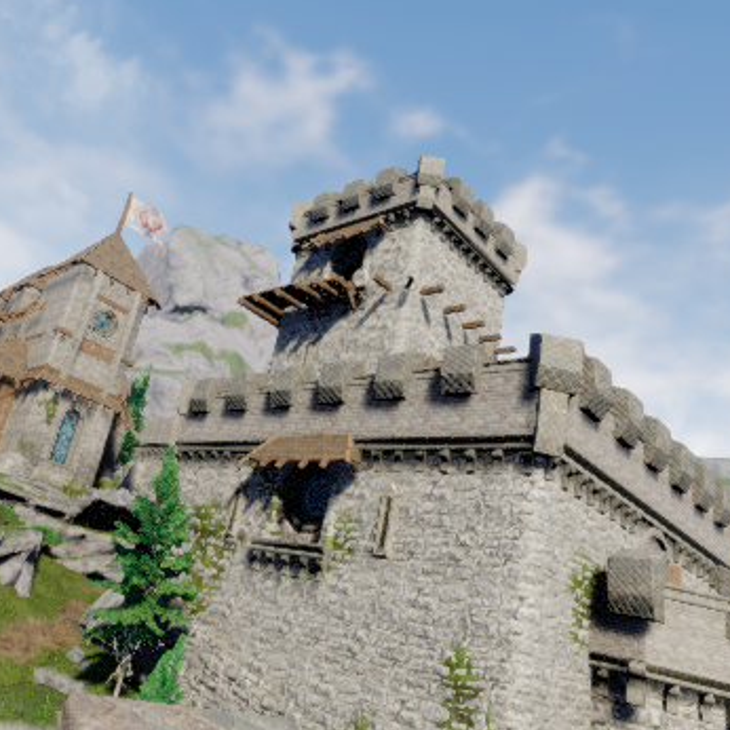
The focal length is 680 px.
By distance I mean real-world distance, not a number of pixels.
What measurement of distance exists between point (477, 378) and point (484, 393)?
570 millimetres

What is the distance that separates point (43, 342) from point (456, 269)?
28.2 meters

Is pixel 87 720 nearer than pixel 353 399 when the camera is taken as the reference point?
Yes

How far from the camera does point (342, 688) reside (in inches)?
933

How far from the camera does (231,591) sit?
94.2ft

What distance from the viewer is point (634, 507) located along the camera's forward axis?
27.7 meters

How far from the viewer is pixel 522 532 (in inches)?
881

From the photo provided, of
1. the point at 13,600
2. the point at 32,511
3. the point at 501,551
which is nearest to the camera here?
the point at 501,551

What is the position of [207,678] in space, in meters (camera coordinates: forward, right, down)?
(26.70, -6.45, 12.74)

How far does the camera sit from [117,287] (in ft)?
155

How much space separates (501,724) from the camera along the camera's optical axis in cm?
2036

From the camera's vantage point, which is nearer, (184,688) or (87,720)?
(87,720)

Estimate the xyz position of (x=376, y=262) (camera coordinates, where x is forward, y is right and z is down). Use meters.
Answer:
(39.81, 0.42, -5.90)

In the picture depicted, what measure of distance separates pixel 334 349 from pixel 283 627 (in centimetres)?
1701

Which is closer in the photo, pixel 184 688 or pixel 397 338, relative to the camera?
pixel 184 688

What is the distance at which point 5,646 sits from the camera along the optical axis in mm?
27881

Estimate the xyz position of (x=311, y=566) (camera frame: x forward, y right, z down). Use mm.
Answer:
(26683, -2259, 7982)

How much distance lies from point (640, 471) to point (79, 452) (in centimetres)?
3373

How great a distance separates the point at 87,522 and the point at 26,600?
8.81m

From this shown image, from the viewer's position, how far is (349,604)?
25.0m

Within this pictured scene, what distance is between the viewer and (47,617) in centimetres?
3152

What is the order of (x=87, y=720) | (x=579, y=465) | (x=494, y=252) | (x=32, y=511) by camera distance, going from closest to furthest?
(x=87, y=720) → (x=579, y=465) → (x=32, y=511) → (x=494, y=252)

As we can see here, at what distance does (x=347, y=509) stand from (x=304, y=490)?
3472 millimetres
